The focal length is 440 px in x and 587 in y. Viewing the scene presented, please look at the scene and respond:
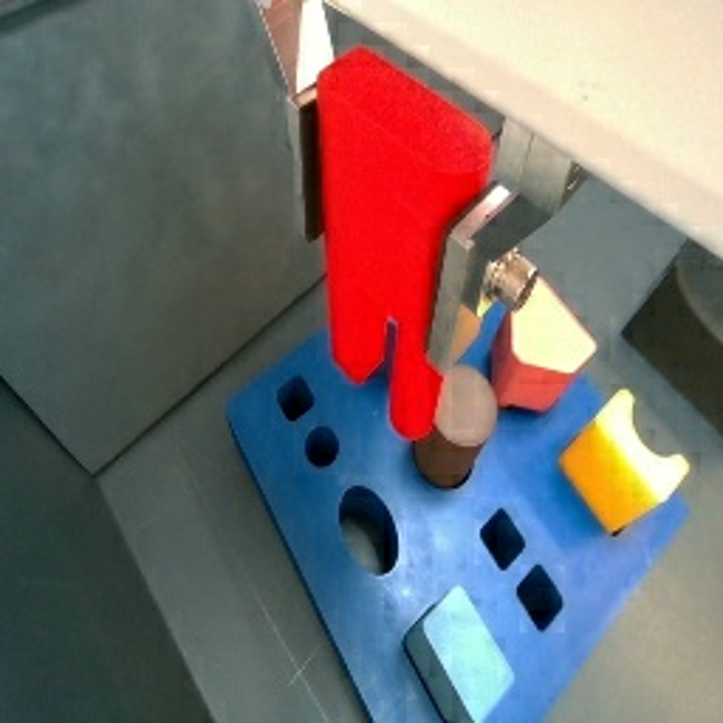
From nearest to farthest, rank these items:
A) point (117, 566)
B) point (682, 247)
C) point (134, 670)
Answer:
point (134, 670)
point (117, 566)
point (682, 247)

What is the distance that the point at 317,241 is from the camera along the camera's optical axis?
1.307ft

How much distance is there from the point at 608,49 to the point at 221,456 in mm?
323

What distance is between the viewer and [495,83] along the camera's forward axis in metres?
0.073

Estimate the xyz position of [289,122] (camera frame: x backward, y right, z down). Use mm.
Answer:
(-132, -19, -54)

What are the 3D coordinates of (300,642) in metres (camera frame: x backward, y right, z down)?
(-0.294, -0.035, 0.140)

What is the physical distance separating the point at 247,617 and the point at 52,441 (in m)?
0.163

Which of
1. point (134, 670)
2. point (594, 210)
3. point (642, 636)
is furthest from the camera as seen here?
point (594, 210)

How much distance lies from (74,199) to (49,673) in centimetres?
21.9

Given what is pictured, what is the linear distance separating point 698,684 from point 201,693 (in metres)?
0.332

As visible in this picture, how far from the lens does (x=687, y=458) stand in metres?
0.365

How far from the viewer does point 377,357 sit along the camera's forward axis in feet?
0.578

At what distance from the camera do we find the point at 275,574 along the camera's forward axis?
1.018 feet

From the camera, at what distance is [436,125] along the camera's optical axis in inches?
4.36

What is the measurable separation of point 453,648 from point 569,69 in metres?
0.195

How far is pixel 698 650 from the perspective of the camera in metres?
0.307

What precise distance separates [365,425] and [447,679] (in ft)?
0.431

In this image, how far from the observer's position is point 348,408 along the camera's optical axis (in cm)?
30.8

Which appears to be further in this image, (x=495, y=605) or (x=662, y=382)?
(x=662, y=382)

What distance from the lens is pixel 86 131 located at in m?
0.294

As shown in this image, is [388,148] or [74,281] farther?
[74,281]

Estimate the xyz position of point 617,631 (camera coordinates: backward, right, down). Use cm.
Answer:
(-30.9, 18.6, 14.1)

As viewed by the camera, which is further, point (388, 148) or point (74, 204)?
point (74, 204)
